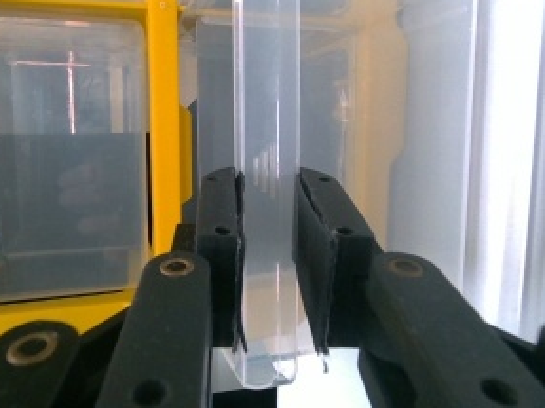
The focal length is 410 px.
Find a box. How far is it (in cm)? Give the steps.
Pixel: (31, 80)
Edge pixels: (26, 15), (42, 297)
Size in pixels = √((42 − 26)² + (297 − 15)²) = 282 px
Actual size ≈ 11.3 cm
Depth = focal length × actual size ÷ size in pixels = 410 × 11.3 ÷ 282 = 16.4 cm
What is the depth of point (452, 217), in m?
0.164
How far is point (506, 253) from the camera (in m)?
0.149
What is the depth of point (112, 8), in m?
0.162
